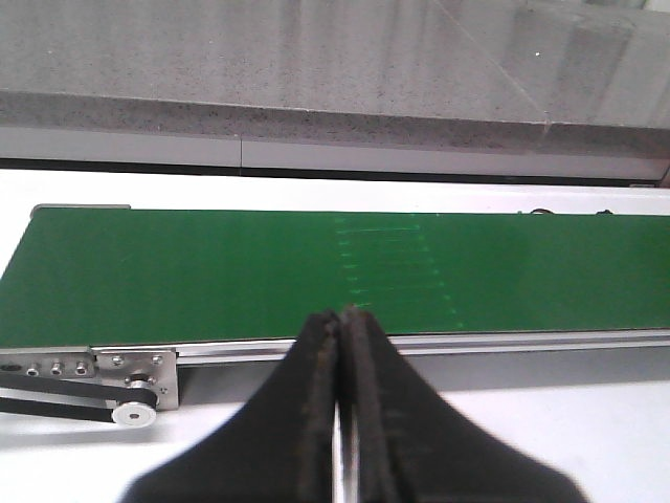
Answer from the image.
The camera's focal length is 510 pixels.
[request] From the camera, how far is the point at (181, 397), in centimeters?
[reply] 39 centimeters
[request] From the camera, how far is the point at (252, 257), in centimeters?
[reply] 42 centimeters
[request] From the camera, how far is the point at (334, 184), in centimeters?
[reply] 64 centimeters
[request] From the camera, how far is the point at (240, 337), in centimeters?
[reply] 36 centimeters
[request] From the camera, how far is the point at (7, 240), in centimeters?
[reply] 50 centimeters
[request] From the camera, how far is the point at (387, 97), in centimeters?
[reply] 63 centimeters
